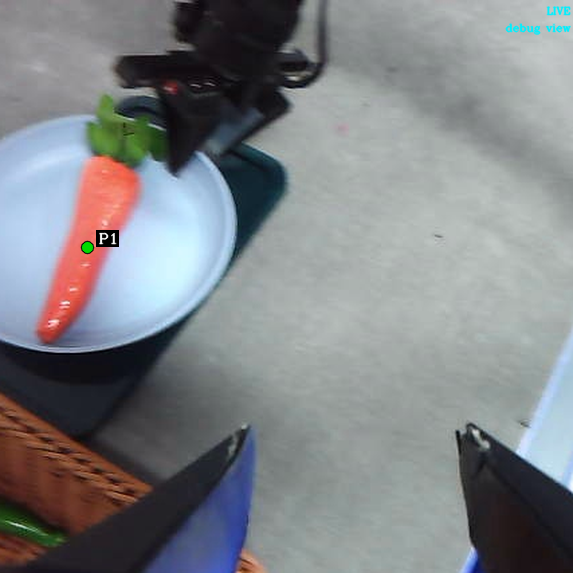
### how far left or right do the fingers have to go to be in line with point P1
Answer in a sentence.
The sideways correction needed to align the end effector with point P1 is 18.9 centimetres to the left.

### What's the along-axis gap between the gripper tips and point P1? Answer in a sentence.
The fingertips would come level with point P1 after a forward move of 30.3 centimetres.

